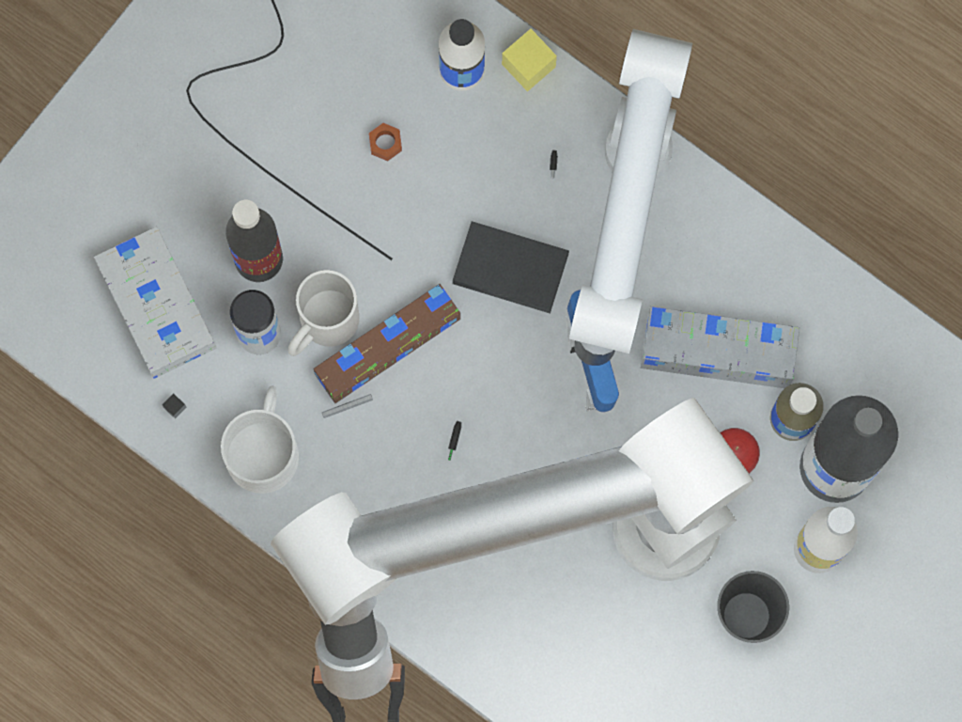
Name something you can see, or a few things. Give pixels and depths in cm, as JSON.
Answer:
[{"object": "box", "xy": [720, 347], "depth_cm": 371.5}, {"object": "cube", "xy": [529, 60], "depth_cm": 380.0}]

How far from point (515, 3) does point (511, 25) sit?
75.7cm

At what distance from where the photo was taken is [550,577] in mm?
3722

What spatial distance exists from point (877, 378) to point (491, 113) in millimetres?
576

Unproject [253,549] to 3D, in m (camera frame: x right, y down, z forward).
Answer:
(-0.326, 0.270, 4.443)

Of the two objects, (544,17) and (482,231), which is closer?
(482,231)

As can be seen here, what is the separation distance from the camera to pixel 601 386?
3.503 m

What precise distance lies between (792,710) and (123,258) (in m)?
0.970

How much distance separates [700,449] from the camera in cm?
320.3

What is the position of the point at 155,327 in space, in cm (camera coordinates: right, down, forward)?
(-39.3, -4.0, 373.9)

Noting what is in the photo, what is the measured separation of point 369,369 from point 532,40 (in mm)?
455

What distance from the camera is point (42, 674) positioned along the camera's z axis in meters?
4.406

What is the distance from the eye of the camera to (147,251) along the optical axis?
375.8 centimetres

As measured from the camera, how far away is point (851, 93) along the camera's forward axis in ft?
15.032

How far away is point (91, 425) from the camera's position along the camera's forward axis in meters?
4.478

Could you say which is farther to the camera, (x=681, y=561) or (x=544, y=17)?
(x=544, y=17)

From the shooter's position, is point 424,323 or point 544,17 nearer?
point 424,323

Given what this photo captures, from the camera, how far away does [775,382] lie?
3.739 meters
